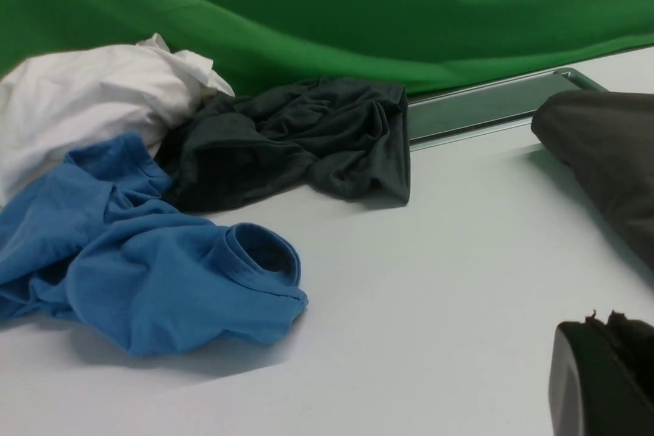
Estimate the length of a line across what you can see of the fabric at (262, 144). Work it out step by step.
Physical size ≈ 23.8 cm
Endpoints: (161, 148), (408, 139)
Size in the image = √((408 − 161)² + (148 − 139)²) = 247 px
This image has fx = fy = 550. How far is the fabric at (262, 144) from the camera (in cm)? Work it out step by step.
Depth = focal length × physical size ÷ size in the image = 550 × 23.8 ÷ 247 = 53.0 cm
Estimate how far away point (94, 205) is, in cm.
41.0
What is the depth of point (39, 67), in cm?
47.4
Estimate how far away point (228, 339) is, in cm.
36.2
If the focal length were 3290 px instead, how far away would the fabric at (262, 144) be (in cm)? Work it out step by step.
Depth = focal length × physical size ÷ size in the image = 3290 × 23.8 ÷ 247 = 317.0 cm
